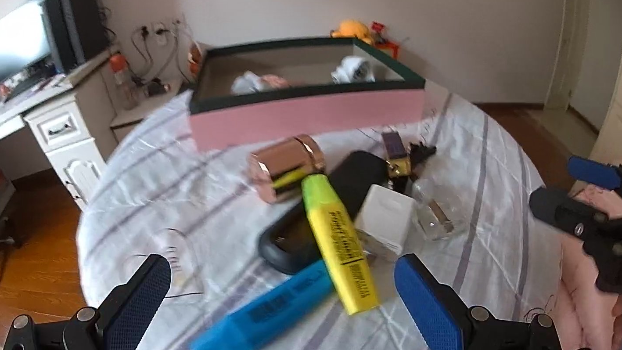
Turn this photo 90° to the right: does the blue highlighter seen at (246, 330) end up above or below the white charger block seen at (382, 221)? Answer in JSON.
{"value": "above"}
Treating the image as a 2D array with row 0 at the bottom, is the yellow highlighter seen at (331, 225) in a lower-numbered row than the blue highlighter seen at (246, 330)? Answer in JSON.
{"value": "no"}
